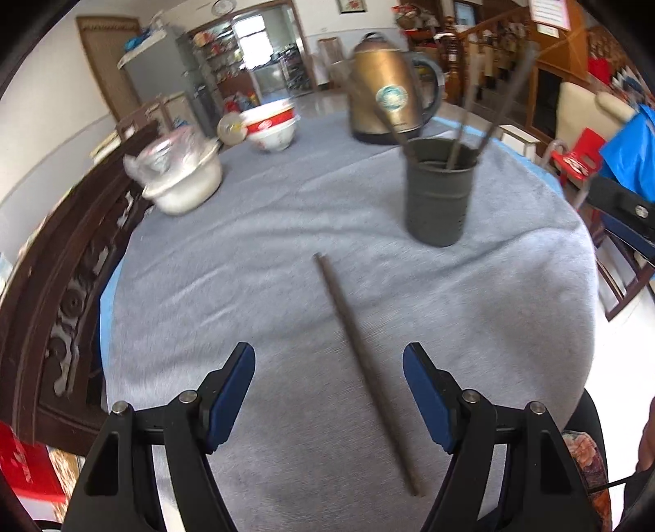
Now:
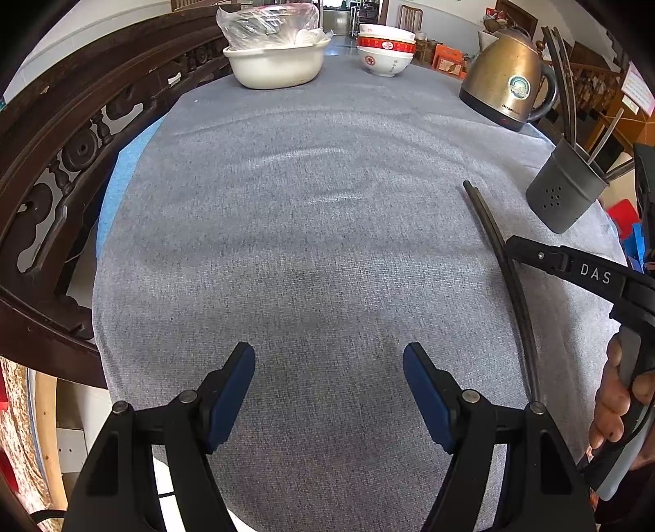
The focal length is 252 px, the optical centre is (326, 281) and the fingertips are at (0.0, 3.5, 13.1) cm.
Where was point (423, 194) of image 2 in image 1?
[281, 283]
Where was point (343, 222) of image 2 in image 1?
[222, 332]
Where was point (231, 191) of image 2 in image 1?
[165, 324]
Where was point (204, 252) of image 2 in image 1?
[155, 371]
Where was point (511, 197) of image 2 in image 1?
[379, 238]
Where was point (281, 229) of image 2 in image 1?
[189, 348]
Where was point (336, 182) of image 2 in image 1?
[221, 299]
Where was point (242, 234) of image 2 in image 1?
[171, 355]
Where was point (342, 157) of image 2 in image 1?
[225, 273]
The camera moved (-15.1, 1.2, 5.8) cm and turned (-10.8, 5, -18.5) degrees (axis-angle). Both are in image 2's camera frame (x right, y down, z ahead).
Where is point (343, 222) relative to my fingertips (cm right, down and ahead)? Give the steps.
Same point in image 1: (222, 332)
Lens distortion: too large to triangulate
Estimated depth ≈ 18.5 cm
Right of the camera = (x - centre x) × depth / focal length = (343 - 326) × 18.5 / 252 = 1.2 cm
Down from the camera = (y - centre y) × depth / focal length = (222 - 281) × 18.5 / 252 = -4.3 cm
Offset = (right, down, depth) - fingertips = (1.2, -4.3, 18.5) - (0.0, 3.5, 13.1) = (1.2, -7.8, 5.4) cm
If I closed now, would that point be between the fingertips? no
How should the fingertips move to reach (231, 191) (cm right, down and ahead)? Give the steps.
Same point in image 1: (165, 324)
Lens distortion: too large to triangulate
Estimated depth ≈ 19.8 cm
Right of the camera ≈ -8.3 cm
Down from the camera ≈ -7.8 cm
Offset = (right, down, depth) - fingertips = (-8.3, -7.8, 19.8) - (0.0, 3.5, 13.1) = (-8.3, -11.3, 6.7) cm
If I closed now, would that point be between the fingertips? no
